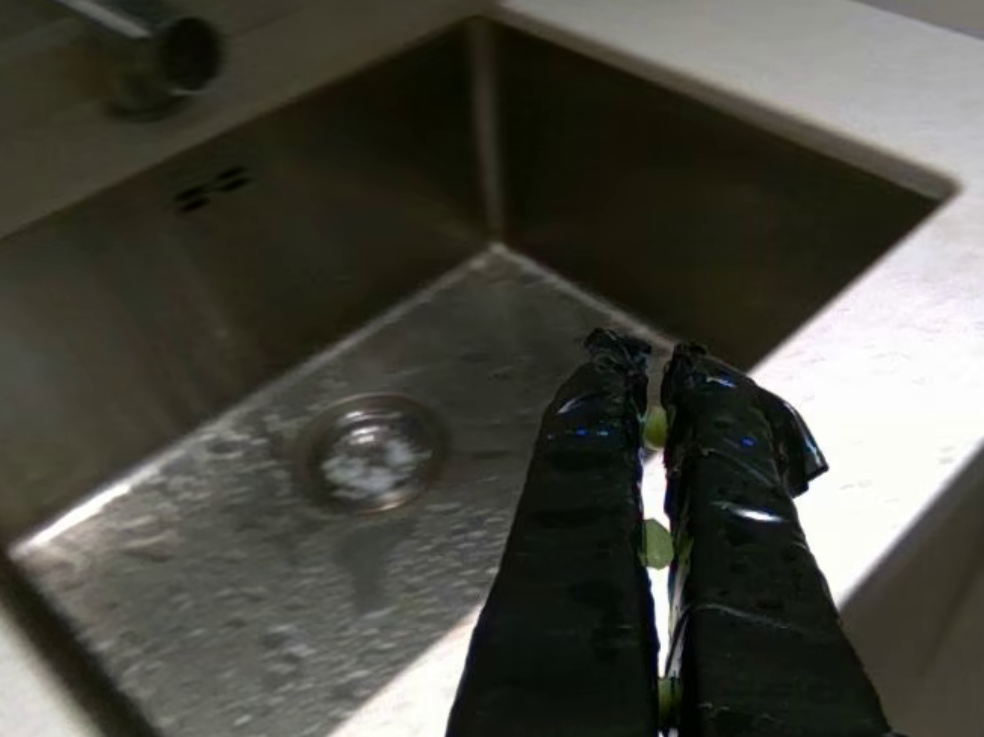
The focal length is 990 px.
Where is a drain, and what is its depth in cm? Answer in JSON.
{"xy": [371, 441], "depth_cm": 71.6}
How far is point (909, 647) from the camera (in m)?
0.716
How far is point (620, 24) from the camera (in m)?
0.684
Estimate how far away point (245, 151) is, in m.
0.646
